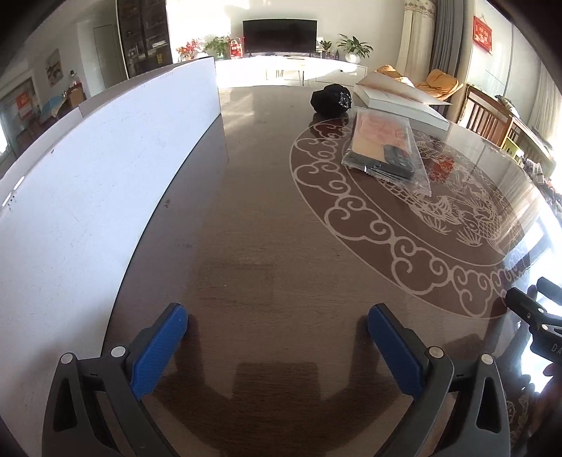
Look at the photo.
> Camera distance of pixel (391, 209)? Tell me briefly.
168 millimeters from the camera.
> Give the depth of pixel (351, 371) relative to the camera. Answer in a sentence.
That's 99 millimeters.
> Check if pixel (295, 291) is closer to camera than pixel (382, 107). Return a boolean.
true
> Would you say pixel (388, 227) is behind pixel (302, 383), depth-wise, from the camera's view? Return a boolean.
true
